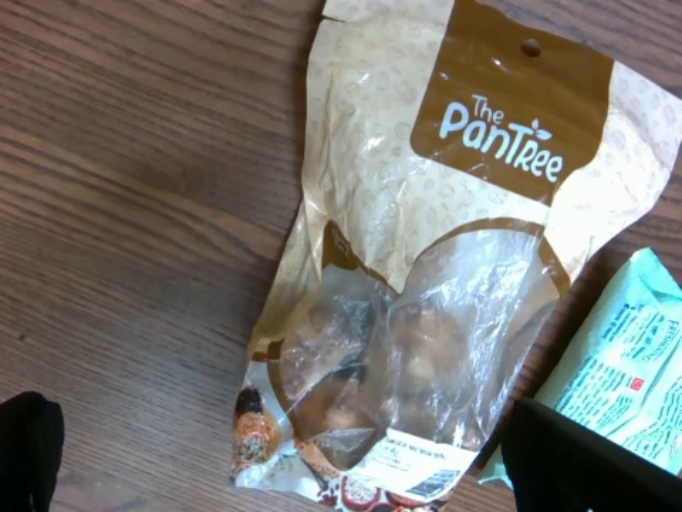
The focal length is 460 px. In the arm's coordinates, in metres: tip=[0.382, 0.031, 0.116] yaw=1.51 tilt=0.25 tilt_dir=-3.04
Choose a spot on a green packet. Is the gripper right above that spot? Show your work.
Green packet: pixel (637, 381)
Spot straight below the gripper: (282, 280)
Offset right in the image: about 0.149 m
Offset up in the image: about -0.036 m
Image right, in the arm's axes = (cos(yaw), sin(yaw)) = (cos(1.51), sin(1.51)) = (0.061, 0.998)
Image up, in the arm's axes = (-sin(yaw), cos(yaw)) = (-0.998, 0.061)
Move = offset right * image right + offset up * image up = 0.149 * (0.061, 0.998) + (-0.036) * (-0.998, 0.061) = (0.045, 0.147) m
New position = tip + move = (0.382, 0.031) + (0.045, 0.147) = (0.427, 0.178) m
Distance to move = sqrt(0.045^2 + 0.147^2) = 0.154 m
Lined up (within 0.02 m)? 0.154 >= 0.02, so no
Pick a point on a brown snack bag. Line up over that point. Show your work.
Brown snack bag: pixel (492, 144)
Spot straight below the gripper: (282, 280)
Offset right in the image: about 0.074 m
Offset up in the image: about 0.059 m
Image right, in the arm's axes = (cos(yaw), sin(yaw)) = (cos(1.51), sin(1.51)) = (0.061, 0.998)
Image up, in the arm's axes = (-sin(yaw), cos(yaw)) = (-0.998, 0.061)
Move = offset right * image right + offset up * image up = 0.074 * (0.061, 0.998) + 0.059 * (-0.998, 0.061) = (-0.054, 0.077) m
New position = tip + move = (0.382, 0.031) + (-0.054, 0.077) = (0.328, 0.108) m
Distance to move = sqrt((-0.054)^2 + 0.077^2) = 0.094 m
Lined up before the move (within 0.02 m)? 0.094 >= 0.02, so no
